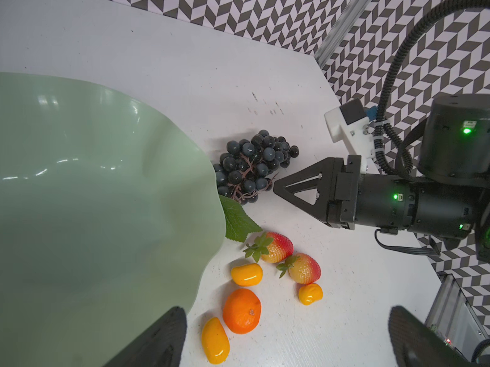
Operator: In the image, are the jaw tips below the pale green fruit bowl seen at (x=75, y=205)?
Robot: Yes.
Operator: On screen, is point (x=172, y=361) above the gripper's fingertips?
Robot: No.
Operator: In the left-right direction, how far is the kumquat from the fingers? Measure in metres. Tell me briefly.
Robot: I'd say 0.057 metres to the left.
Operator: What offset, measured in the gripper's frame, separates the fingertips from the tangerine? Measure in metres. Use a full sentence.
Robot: It's 0.033 metres to the left, 0.110 metres down and 0.076 metres forward.
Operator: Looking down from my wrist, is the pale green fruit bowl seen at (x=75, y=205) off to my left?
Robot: yes
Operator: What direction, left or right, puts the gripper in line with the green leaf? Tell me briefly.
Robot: The answer is left.
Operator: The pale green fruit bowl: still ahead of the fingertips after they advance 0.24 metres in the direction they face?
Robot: no
